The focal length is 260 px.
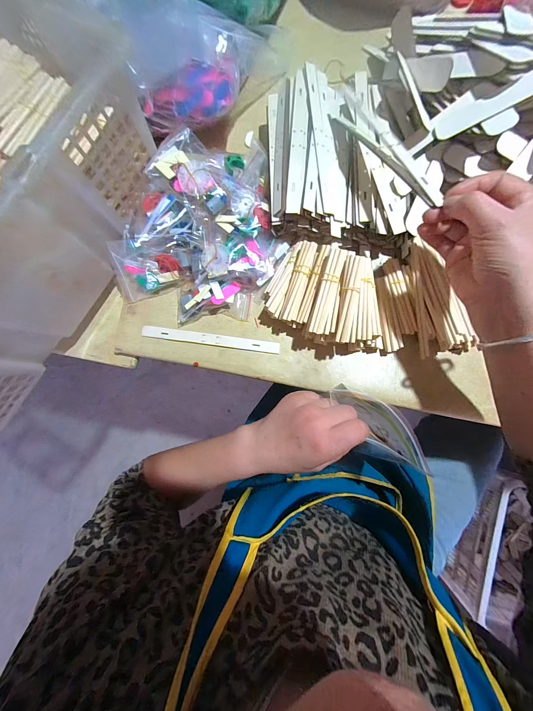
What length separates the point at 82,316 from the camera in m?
0.369

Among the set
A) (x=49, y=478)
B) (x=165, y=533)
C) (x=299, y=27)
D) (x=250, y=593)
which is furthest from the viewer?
(x=49, y=478)

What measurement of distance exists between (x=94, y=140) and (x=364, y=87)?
0.335 metres

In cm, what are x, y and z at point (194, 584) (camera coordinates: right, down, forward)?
(-5.7, 18.2, 20.3)

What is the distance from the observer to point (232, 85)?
0.334 m

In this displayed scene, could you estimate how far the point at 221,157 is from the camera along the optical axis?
0.354 metres

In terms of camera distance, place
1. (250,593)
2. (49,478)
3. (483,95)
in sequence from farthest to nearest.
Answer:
(49,478) → (483,95) → (250,593)

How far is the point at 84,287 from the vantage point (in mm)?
335

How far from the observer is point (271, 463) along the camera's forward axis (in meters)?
0.288

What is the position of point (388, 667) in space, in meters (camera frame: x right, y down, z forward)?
(0.077, 0.198, 0.163)

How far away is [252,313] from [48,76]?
0.345 meters

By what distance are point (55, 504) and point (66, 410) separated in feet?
1.416

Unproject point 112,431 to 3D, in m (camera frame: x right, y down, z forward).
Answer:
(-0.662, 0.325, 1.101)

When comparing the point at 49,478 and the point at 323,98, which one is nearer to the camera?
the point at 323,98

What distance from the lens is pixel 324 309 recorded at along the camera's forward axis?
1.020 feet

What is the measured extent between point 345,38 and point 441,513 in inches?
32.60

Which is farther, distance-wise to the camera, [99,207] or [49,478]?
[49,478]

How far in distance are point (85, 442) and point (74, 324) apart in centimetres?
97.6

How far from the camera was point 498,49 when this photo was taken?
28.0 centimetres

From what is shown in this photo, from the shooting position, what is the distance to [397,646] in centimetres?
17.1

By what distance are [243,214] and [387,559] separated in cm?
42.4

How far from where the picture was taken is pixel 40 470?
1.107 metres

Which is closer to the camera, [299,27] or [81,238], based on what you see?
[81,238]
